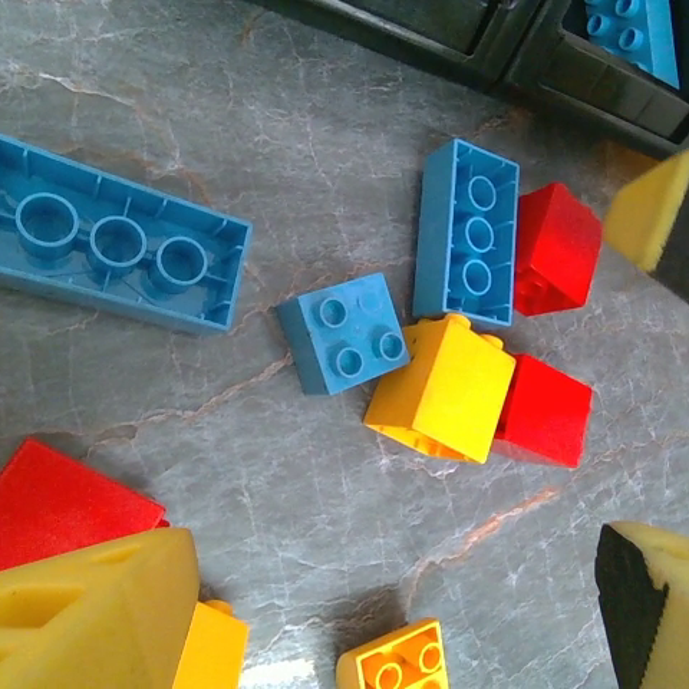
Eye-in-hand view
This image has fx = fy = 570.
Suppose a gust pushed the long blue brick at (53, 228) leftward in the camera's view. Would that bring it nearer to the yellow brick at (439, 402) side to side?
no

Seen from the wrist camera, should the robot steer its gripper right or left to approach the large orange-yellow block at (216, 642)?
left

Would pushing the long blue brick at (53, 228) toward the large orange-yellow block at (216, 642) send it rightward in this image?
yes

